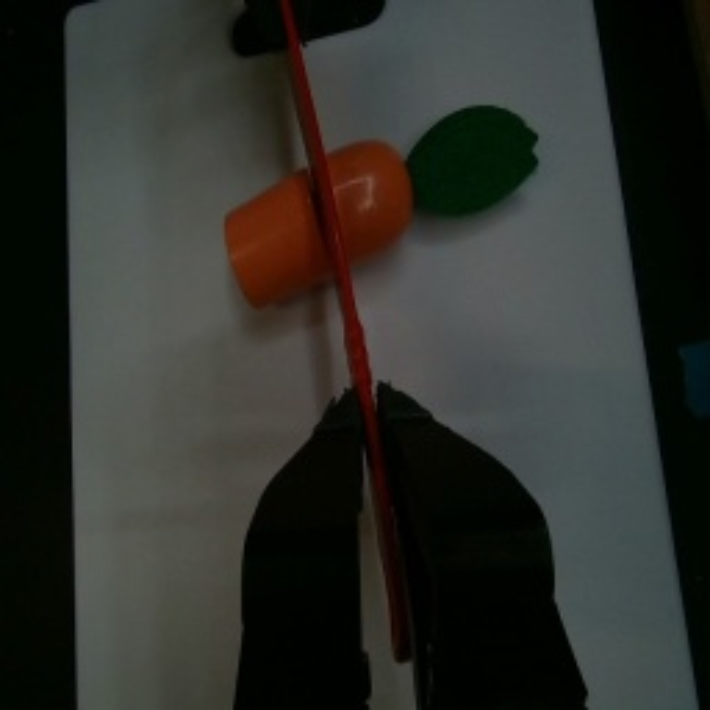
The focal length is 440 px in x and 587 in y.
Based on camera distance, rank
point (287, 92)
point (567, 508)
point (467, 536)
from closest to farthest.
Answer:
point (467, 536) < point (567, 508) < point (287, 92)

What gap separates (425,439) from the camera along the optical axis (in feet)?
0.34

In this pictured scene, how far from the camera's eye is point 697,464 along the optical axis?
0.18 metres

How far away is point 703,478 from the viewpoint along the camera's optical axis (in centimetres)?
18.0

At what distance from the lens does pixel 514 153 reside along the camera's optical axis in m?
0.18

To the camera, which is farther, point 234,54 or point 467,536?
point 234,54

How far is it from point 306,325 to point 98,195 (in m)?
0.13

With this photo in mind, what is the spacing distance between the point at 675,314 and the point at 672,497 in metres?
0.06

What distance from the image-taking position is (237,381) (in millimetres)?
210

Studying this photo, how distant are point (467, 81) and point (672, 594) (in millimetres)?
192

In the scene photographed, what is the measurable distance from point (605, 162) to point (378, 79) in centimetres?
11.2

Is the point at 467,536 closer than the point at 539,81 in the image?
Yes

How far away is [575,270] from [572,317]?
0.02m

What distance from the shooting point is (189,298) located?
218 millimetres

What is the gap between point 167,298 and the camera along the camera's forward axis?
0.720 ft

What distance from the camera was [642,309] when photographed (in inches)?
7.50

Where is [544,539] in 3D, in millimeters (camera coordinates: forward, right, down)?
(71, 31, 23)

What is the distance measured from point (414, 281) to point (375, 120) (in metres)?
0.07

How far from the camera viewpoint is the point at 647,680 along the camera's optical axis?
171 millimetres

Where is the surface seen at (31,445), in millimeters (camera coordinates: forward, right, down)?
(221, -165, 34)

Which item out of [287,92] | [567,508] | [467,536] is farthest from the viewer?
[287,92]

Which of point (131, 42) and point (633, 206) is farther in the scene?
point (131, 42)

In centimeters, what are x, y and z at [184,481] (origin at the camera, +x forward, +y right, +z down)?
(20.8, -8.1, 4.5)
